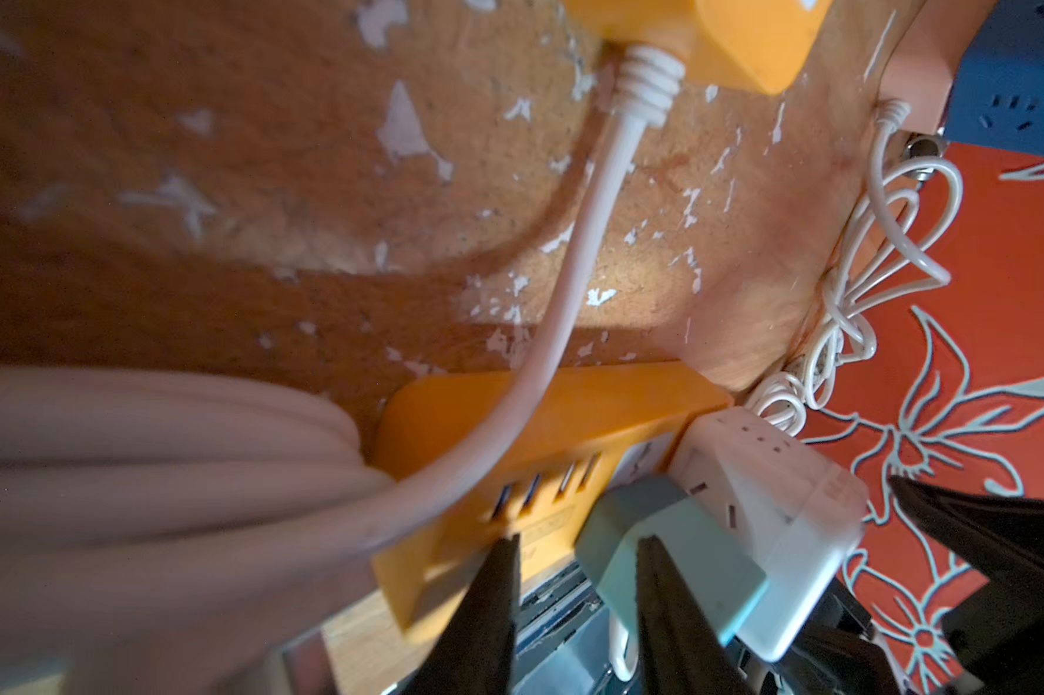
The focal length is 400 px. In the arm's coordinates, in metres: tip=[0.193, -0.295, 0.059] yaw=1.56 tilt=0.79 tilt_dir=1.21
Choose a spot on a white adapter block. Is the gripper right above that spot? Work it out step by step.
White adapter block: pixel (769, 488)
Going straight down, the gripper lands at: (539, 517)
Gap right in the image ≈ 0.066 m
Gap up in the image ≈ -0.020 m, after correcting for the viewing angle (in raw pixels, the point is above the landing spot)
Image right, in the arm's axes = (cos(yaw), sin(yaw)) = (cos(1.56), sin(1.56)) = (0.011, 1.000)
Image up, in the arm's axes = (-sin(yaw), cos(yaw)) = (-1.000, 0.011)
Move = gap right × image right + gap up × image up = 0.066 × (0.011, 1.000) + (-0.020) × (-1.000, 0.011) = (0.021, 0.066) m
New position = tip + move = (0.193, -0.295) + (0.021, 0.066) = (0.214, -0.229) m
Length of the move = √(0.021² + 0.066²) = 0.069 m
Lined up (within 0.02 m)? 0.069 ≥ 0.02, so no
